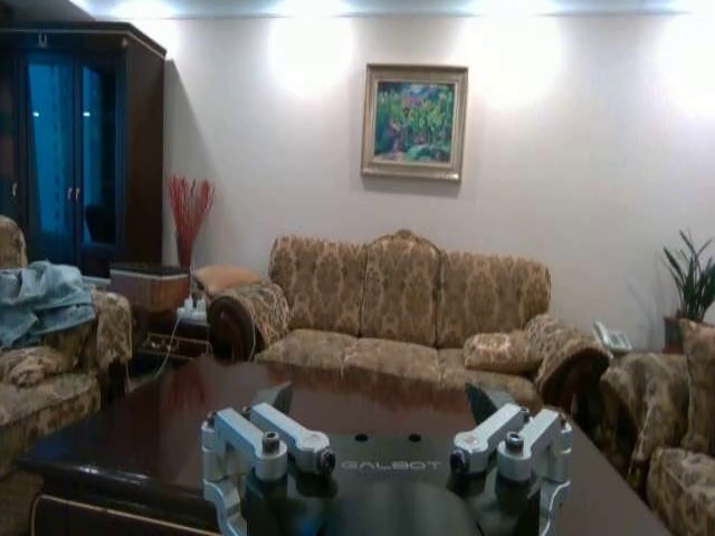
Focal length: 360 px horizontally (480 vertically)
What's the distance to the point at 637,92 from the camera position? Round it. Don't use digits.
eight feet

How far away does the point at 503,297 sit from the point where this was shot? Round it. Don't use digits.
eight feet

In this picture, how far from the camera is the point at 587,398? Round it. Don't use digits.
six feet

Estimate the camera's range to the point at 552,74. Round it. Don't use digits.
nine feet

